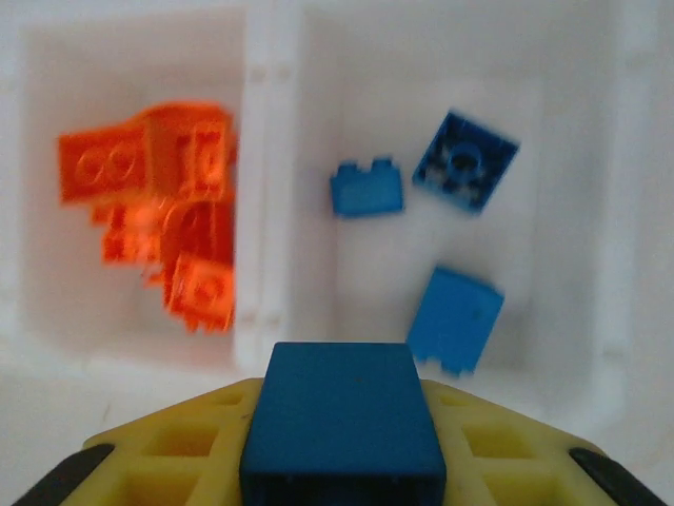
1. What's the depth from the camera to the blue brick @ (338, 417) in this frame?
About 7.1 centimetres
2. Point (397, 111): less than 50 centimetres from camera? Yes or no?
Yes
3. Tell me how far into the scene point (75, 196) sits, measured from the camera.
About 17.8 centimetres
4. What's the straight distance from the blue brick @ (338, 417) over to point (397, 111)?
About 17.3 centimetres
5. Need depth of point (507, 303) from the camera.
About 20.2 centimetres
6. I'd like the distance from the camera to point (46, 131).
About 18.1 centimetres
